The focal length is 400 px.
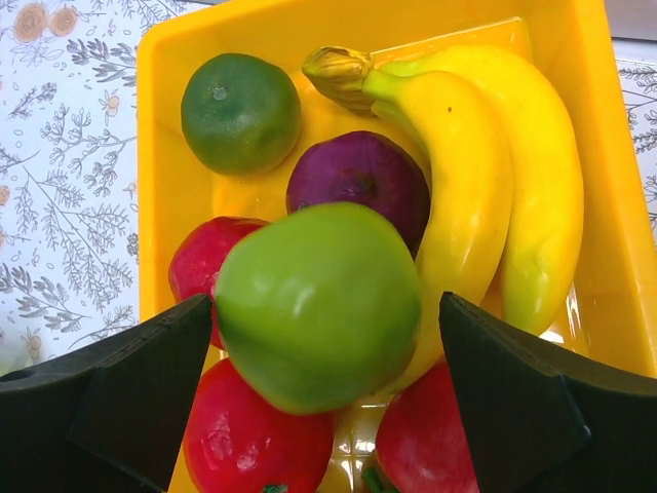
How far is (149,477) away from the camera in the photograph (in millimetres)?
98

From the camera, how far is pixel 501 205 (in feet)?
0.58

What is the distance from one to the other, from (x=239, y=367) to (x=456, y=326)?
0.08m

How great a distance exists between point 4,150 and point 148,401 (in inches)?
14.73

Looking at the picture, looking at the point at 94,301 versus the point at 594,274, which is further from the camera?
the point at 94,301

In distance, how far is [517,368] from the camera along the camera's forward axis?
3.42 inches

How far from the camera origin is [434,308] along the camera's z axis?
173 millimetres

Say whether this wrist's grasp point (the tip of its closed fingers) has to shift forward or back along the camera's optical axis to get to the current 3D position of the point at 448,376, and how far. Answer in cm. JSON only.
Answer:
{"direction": "forward", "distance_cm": 3.4}

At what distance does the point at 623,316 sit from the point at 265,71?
0.713ft

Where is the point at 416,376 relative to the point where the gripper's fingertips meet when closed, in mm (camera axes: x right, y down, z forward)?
(41, 37, 32)

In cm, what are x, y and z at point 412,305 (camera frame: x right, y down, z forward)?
(2.9, 1.9, 14.2)

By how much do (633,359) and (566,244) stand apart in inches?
2.13

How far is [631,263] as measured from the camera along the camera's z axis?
16.3cm

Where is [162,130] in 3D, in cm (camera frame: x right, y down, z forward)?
(-10.0, -7.2, 24.2)

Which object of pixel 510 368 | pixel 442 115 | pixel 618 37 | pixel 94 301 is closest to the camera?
pixel 510 368

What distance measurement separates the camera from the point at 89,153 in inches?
12.82

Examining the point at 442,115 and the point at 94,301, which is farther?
the point at 94,301

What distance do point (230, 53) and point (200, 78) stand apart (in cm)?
2.3

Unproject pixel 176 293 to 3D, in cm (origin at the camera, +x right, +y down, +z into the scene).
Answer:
(-8.1, 2.2, 21.3)

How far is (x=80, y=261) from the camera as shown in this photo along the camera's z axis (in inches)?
12.38

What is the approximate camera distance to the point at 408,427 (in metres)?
0.17

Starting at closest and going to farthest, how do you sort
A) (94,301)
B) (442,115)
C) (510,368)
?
1. (510,368)
2. (442,115)
3. (94,301)

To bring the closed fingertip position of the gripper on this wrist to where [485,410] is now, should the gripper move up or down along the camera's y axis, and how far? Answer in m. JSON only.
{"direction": "down", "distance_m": 0.023}

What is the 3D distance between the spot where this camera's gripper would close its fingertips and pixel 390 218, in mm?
68

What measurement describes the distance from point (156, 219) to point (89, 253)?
125 mm

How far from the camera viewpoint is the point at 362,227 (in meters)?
0.14
